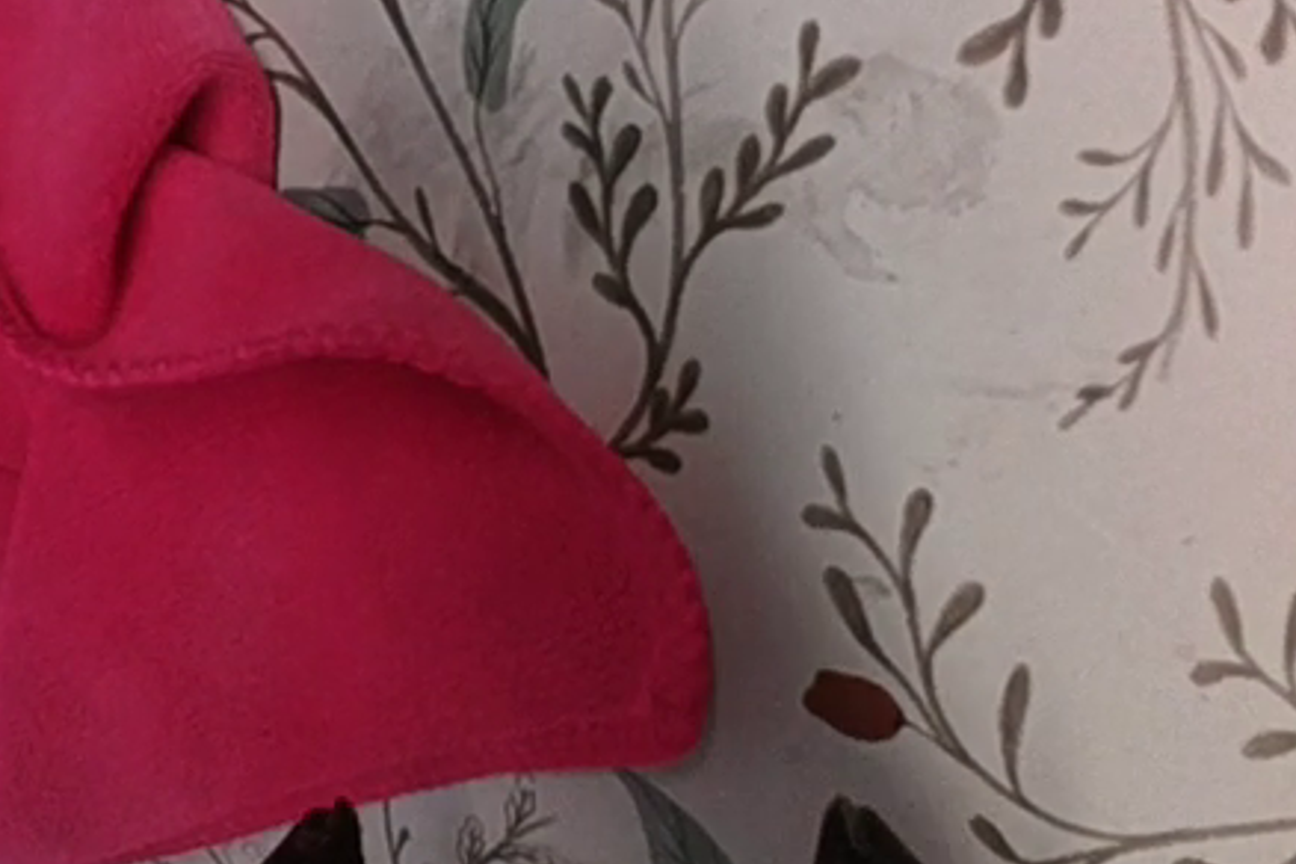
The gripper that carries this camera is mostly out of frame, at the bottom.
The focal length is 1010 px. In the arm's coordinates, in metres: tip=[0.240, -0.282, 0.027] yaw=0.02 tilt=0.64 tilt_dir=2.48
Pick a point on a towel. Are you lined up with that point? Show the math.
Towel: at (255, 537)
Spot straight below the gripper: (683, 769)
Gap right in the picture ≈ -0.061 m
Gap up in the picture ≈ 0.022 m
Picture right, in the arm's axes = (cos(yaw), sin(yaw)) = (cos(0.02), sin(0.02)) = (1.000, 0.020)
Picture up, in the arm's axes = (-sin(yaw), cos(yaw)) = (-0.020, 1.000)
Move = gap right · picture right + gap up · picture up = -0.061 · (1.000, 0.020) + 0.022 · (-0.020, 1.000) = (-0.061, 0.021) m
Goal = tip + move = (0.240, -0.282) + (-0.061, 0.021) = (0.179, -0.261) m
Distance to move = √((-0.061)² + 0.021²) = 0.065 m
Lined up (within 0.02 m)? 0.065 ≥ 0.02, so no
